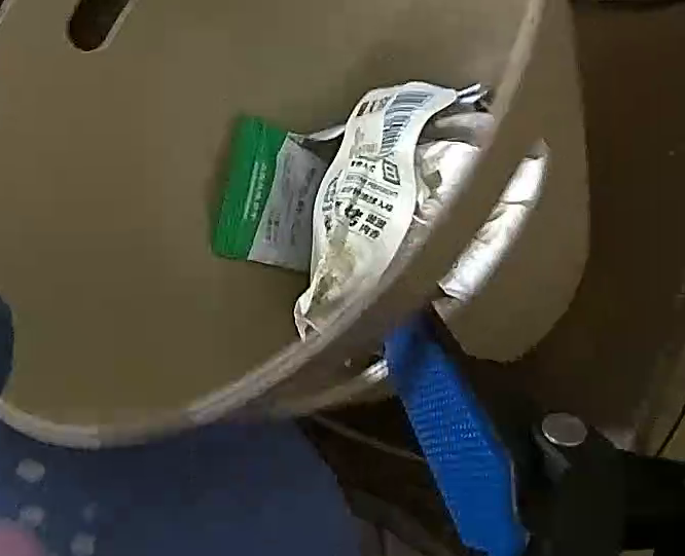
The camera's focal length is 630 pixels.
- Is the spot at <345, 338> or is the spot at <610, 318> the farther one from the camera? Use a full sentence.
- Of the spot at <345, 338> and the spot at <610, 318>, the one with the larger depth is the spot at <610, 318>.
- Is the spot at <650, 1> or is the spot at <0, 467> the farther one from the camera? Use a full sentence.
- Of the spot at <650, 1> and the spot at <0, 467>, the one with the larger depth is the spot at <650, 1>.
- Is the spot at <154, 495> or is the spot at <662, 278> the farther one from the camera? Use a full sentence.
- Of the spot at <154, 495> and the spot at <662, 278>, the one with the larger depth is the spot at <662, 278>.
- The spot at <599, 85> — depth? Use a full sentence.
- Relative to the camera, the spot at <599, 85> sits at a depth of 0.290 meters.
